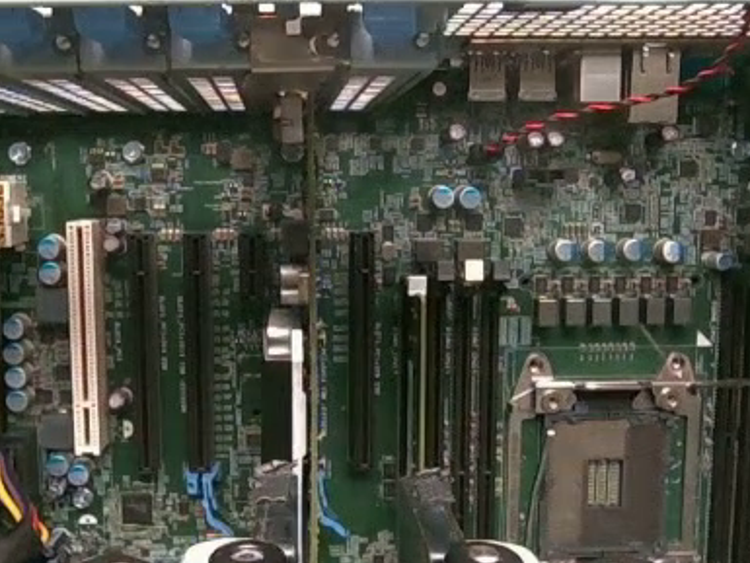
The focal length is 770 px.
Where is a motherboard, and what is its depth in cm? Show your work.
Position in the image: (201, 265)
Edges: (8, 409), (737, 364)
Size in pixels = √((737 - 8)² + (409 - 364)²) = 730 px
Actual size ≈ 27.6 cm
Depth = focal length · actual size / size in pixels = 770 · 27.6 / 730 = 29.1 cm
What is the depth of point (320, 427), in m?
0.29
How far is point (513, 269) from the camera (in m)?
0.29
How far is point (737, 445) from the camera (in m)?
0.30
